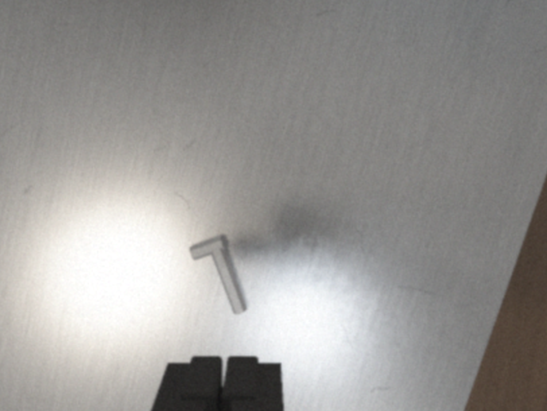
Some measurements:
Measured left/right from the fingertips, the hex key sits 0.8cm to the left.
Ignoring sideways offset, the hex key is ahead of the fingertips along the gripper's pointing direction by 10.0cm.
